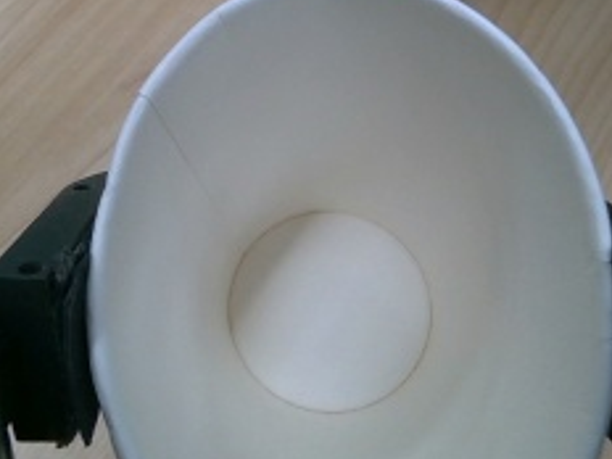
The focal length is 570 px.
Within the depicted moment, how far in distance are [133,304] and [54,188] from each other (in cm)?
13.6

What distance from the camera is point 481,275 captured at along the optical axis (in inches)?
4.18

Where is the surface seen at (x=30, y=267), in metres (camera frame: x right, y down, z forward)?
(-0.034, 0.005, 0.068)

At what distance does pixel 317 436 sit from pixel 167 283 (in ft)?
0.14

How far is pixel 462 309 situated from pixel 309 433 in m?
0.04

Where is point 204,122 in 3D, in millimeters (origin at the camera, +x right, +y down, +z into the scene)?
(-16, -17, 90)

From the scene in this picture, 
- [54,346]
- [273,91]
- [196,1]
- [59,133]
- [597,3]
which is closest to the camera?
[54,346]

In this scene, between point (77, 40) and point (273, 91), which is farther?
point (77, 40)

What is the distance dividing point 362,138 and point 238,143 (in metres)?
0.03

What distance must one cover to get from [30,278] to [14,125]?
0.531ft

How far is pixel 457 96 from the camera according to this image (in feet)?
0.30

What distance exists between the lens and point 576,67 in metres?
0.25

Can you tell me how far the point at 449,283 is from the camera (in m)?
0.12

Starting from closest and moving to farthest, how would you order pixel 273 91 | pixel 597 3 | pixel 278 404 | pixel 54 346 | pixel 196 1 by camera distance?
pixel 54 346 < pixel 273 91 < pixel 278 404 < pixel 196 1 < pixel 597 3

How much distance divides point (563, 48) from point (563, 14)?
1.9cm

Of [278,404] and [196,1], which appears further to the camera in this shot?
[196,1]

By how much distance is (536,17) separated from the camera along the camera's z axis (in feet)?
0.83

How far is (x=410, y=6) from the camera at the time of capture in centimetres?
8.3

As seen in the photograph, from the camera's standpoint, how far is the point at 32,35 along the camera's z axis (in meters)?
0.21

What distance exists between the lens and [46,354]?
0.07 m

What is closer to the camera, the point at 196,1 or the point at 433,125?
the point at 433,125

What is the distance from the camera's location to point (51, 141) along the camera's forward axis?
20.1 cm

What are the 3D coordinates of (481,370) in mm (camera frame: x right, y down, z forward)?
(28, 23, 97)
